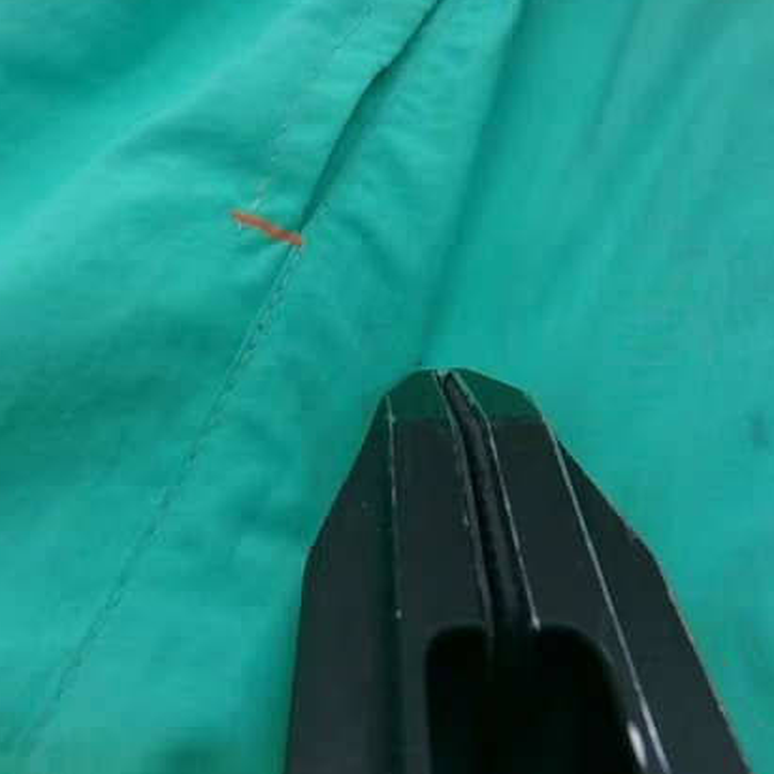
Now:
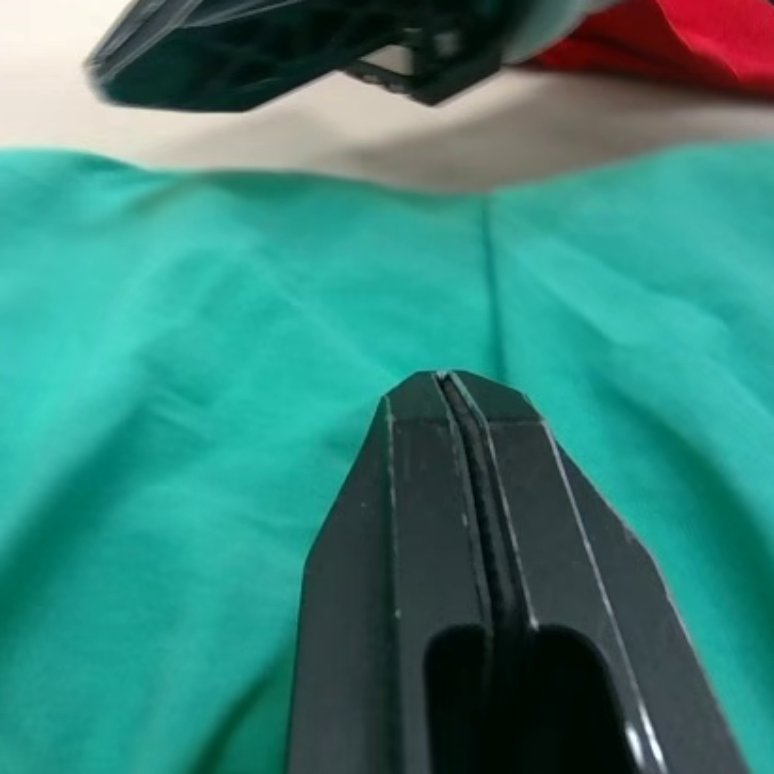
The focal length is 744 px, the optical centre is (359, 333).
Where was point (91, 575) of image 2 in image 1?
[175, 29]
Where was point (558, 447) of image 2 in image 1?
on the gripper
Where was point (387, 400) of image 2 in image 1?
on the gripper
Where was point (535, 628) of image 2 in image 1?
on the gripper
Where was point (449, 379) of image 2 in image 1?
on the gripper
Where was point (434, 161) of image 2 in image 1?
out of view
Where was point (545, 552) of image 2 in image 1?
on the gripper
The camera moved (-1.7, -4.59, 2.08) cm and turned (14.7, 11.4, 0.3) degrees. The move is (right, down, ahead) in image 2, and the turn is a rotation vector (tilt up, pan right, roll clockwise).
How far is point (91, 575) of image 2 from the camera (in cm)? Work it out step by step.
Same point in image 1: (175, 29)
Lens distortion: small
Corrected for the turn = (175, 29) rotated by (-14.7, -11.4, -0.3) degrees = (25, 223)
Disparity in y = 223 - 575 = -352 px
Pixels from centre = 223 - 333 = -110 px
Depth = (focal length * move down - pixels from centre * move ahead) / disparity = (744 * (-4.59) - (-110) * 2.08) / (-352) = (-3414.96 - (-228.8)) / (-352) = -3186.16 / (-352) = 9.1 cm
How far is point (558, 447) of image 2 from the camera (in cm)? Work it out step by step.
Same point in image 1: it moves with the camera, so can't triangulate
Depth by eye ≈ 7.2 cm
